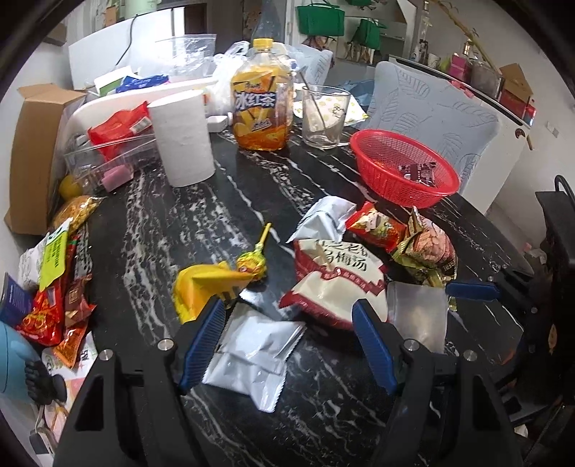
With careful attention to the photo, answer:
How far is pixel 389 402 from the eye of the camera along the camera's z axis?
0.428ft

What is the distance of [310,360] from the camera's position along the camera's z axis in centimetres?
15.7

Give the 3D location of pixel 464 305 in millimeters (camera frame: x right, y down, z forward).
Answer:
(202, 72, 184)

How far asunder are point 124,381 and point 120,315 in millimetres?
154

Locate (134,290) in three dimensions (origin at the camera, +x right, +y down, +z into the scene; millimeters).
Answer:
(-156, 48, 184)

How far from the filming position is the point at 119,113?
27.9cm

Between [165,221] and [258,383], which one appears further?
[165,221]

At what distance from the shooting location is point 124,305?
6.75 inches

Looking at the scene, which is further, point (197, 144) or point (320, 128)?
point (320, 128)

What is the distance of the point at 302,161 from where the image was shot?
34.1 cm

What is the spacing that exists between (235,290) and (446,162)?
1.210 feet

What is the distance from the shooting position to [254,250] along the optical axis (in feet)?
0.714

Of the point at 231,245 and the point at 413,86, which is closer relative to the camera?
the point at 231,245

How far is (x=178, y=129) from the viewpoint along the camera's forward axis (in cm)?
22.4

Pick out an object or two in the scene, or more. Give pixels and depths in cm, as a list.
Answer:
- red basket (406, 169): 31.0 cm
- white-and-red pouch (330, 283): 15.6 cm
- silver foil packet (251, 354): 13.5 cm

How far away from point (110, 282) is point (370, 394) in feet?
0.914

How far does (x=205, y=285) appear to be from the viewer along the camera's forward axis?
143 millimetres

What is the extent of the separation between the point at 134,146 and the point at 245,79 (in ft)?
0.711
